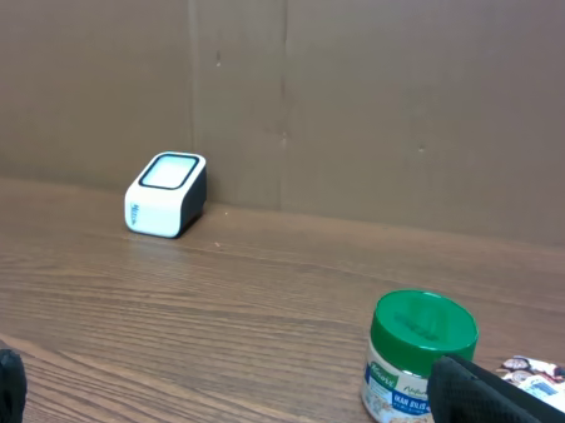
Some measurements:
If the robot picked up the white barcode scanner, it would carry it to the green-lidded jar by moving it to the right in the frame.
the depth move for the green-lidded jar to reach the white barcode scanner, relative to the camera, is farther
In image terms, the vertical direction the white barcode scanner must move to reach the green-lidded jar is down.
